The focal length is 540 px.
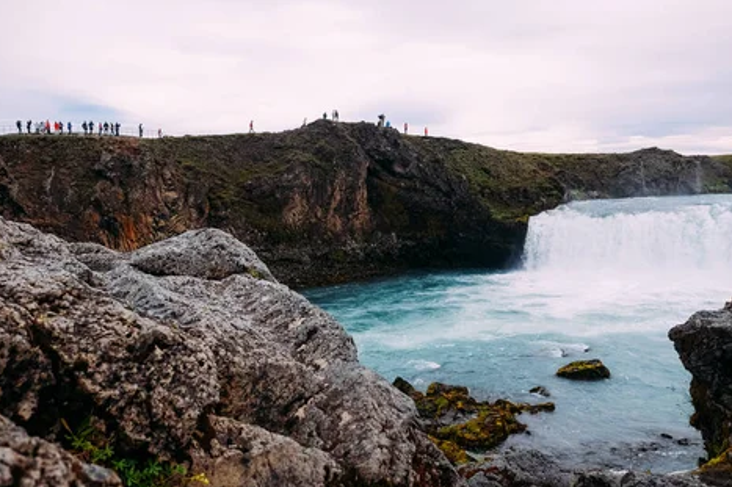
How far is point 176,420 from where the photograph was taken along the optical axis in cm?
508

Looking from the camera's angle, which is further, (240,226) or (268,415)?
(240,226)

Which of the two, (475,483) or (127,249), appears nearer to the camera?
(475,483)

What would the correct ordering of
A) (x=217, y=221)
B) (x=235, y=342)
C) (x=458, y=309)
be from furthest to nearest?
(x=217, y=221)
(x=458, y=309)
(x=235, y=342)

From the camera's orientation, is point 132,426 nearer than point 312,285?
Yes

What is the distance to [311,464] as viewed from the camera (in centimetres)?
570

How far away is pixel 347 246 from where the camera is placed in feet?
198

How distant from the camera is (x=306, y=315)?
8521mm

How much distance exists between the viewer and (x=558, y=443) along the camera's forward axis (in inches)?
780

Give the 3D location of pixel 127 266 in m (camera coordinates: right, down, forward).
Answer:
(-3.63, 0.36, 8.35)

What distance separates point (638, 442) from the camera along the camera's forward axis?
19.6 m

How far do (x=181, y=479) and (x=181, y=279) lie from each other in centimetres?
435

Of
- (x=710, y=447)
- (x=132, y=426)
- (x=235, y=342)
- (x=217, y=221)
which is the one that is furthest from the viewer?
(x=217, y=221)

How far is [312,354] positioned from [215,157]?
58.2 meters

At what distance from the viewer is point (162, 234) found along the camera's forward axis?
49648mm

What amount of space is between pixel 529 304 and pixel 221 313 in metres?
40.6

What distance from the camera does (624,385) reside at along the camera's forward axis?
83.6 feet

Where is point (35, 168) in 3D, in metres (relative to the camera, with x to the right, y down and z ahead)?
(-29.42, -6.71, 48.94)

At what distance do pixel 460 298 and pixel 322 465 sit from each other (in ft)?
144

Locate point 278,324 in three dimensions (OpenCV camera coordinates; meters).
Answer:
(-1.33, 1.23, 8.23)

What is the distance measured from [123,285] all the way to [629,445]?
19118 mm

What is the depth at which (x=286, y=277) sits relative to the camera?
182 feet

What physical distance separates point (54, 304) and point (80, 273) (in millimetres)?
1934
